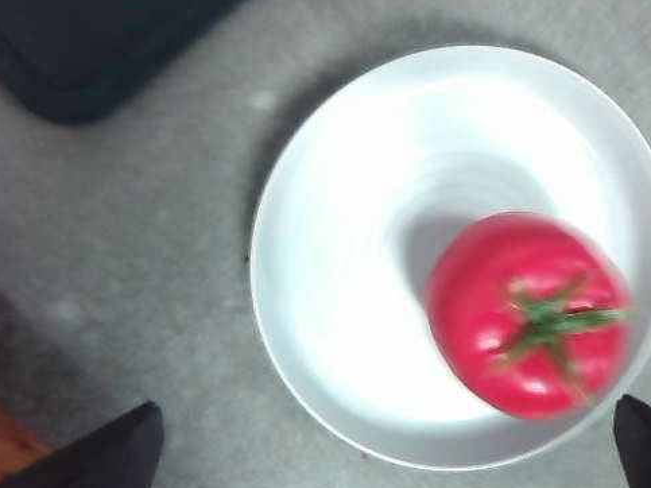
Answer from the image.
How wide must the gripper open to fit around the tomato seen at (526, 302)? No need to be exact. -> About 8 cm, judging by the image.
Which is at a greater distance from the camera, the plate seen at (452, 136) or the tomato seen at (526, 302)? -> I think the plate.
